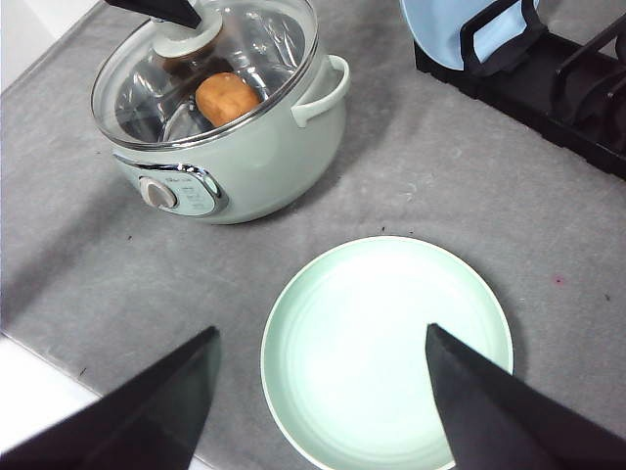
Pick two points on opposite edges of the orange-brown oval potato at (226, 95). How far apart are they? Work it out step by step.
True size ≈ 5.9 cm
Endpoints: (200, 111), (245, 84)
Size in the image = √((245 - 200)² + (111 - 84)²) = 52 px
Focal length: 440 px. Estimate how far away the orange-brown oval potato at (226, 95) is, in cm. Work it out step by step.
Depth = focal length · true size / size in the image = 440 · 5.9 / 52 = 49.9 cm
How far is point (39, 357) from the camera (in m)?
0.466
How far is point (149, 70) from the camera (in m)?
0.501
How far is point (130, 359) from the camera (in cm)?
43.7
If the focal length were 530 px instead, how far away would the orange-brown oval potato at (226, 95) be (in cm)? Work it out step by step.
Depth = focal length · true size / size in the image = 530 · 5.9 / 52 = 60.1 cm
